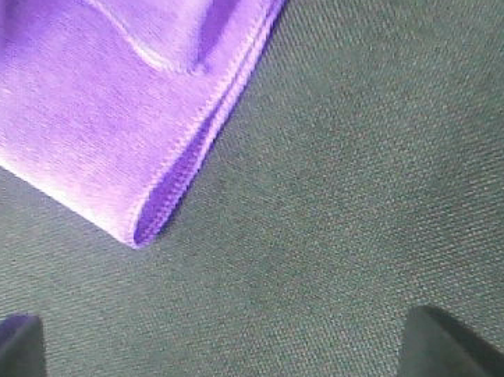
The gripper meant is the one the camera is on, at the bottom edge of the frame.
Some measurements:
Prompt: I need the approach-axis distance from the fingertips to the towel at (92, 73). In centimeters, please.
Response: 20.3 cm.

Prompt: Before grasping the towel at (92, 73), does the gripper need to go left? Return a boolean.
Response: True

